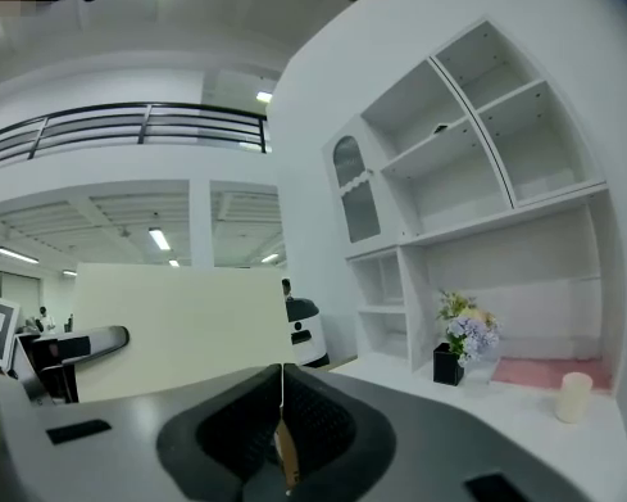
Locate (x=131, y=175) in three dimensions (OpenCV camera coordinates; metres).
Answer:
(-1.670, -0.764, 1.302)

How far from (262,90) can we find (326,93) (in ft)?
9.142

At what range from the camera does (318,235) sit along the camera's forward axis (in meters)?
1.562

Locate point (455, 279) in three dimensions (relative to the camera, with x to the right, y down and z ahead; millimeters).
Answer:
(608, 108, 740)

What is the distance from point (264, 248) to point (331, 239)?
3784 mm

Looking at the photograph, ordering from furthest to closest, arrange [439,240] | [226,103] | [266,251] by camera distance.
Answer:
[266,251], [226,103], [439,240]

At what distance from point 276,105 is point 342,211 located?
2.110 m

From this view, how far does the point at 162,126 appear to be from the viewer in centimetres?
169.5

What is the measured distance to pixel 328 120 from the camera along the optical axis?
137.7 cm

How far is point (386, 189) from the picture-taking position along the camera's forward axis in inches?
29.90

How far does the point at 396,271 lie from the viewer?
0.963 metres

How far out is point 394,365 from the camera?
0.746 m

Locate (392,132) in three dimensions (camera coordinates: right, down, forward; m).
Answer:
(0.430, -0.622, 0.934)

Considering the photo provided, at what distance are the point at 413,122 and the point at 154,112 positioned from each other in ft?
9.047

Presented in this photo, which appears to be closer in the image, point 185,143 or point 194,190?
point 194,190

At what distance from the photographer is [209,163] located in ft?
5.775

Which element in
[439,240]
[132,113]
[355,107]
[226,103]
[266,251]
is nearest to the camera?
[439,240]

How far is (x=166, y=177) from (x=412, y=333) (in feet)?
7.243

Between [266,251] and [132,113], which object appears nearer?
[132,113]

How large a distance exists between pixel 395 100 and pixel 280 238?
3991mm

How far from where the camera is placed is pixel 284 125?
198.1 centimetres

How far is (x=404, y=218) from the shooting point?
0.792 meters
